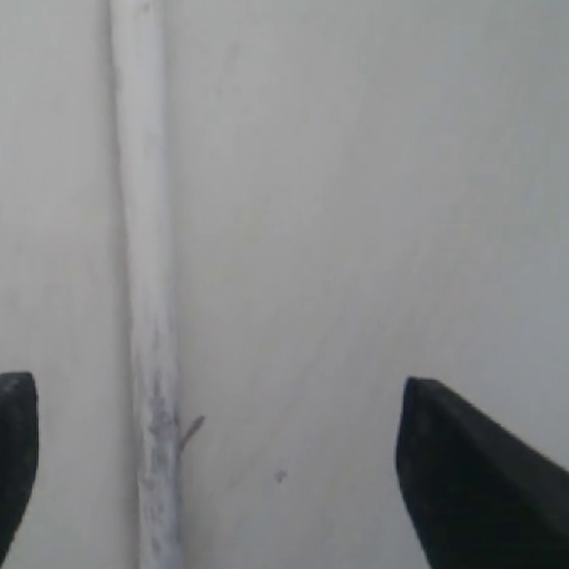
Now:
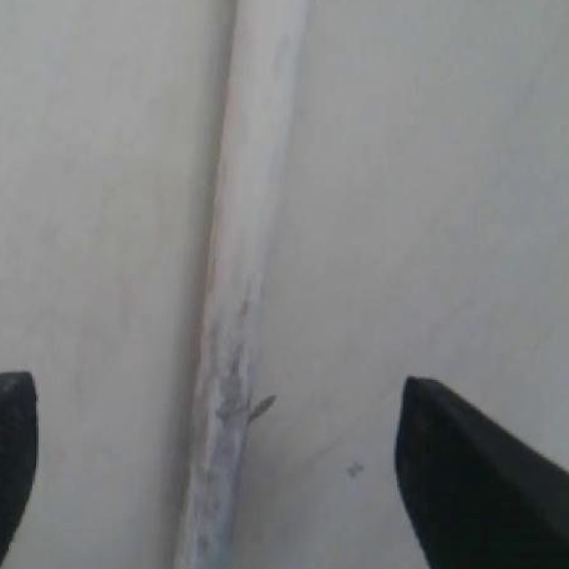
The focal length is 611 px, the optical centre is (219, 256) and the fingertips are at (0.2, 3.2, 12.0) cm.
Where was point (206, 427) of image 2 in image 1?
[143, 442]
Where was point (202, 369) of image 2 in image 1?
[134, 394]
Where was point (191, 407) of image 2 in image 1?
[133, 429]
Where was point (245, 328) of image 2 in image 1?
[160, 355]
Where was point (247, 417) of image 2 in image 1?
[178, 433]
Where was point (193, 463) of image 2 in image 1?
[139, 477]
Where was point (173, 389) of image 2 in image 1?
[119, 416]
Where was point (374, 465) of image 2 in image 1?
[296, 471]
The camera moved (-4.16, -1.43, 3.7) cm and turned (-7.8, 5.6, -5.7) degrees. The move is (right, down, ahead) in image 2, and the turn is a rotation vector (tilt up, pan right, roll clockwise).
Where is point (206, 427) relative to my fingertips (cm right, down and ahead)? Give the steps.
Same point in image 1: (143, 442)
Lens distortion: small
With the camera's turn undone = (143, 442) rotated by (7.8, -5.6, 5.7) degrees = (71, 346)
Shift in x = 71 - 206 = -135 px
Pixels from centre = 71 - 219 = -148 px
Depth = (focal length · move right - pixels from centre · move ahead) / shift = (611 · (-4.16) - (-148) · 3.7) / (-135) = (-2541.76 - (-547.6)) / (-135) = -1994.16 / (-135) = 14.8 cm
Right of the camera = (x - centre x) · depth / focal length = (206 - 219) · 14.8 / 611 = -0.3 cm
Down from the camera = (y - centre y) · depth / focal length = (427 - 256) · 14.8 / 611 = 4.1 cm
From the fingertips = (right, down, depth) - fingertips = (-0.3, 4.1, 14.8) - (0.2, 3.2, 12.0) = (-0.5, 0.9, 2.8) cm
Would the fingertips close on that exact spot? no
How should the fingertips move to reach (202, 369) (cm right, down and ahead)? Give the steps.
Same point in image 1: (134, 394)
Lens distortion: small
With the camera's turn undone = (134, 394) rotated by (7.8, -5.6, 5.7) degrees = (65, 299)
Shift in x = 65 - 202 = -137 px
Pixels from centre = 65 - 219 = -154 px
Depth = (focal length · move right - pixels from centre · move ahead) / shift = (611 · (-4.16) - (-154) · 3.7) / (-137) = (-2541.76 - (-569.8)) / (-137) = -1971.96 / (-137) = 14.4 cm
Right of the camera = (x - centre x) · depth / focal length = (202 - 219) · 14.4 / 611 = -0.4 cm
Down from the camera = (y - centre y) · depth / focal length = (369 - 256) · 14.4 / 611 = 2.7 cm
From the fingertips = (right, down, depth) - fingertips = (-0.4, 2.7, 14.4) - (0.2, 3.2, 12.0) = (-0.6, -0.5, 2.4) cm
Would the fingertips close on that exact spot? no
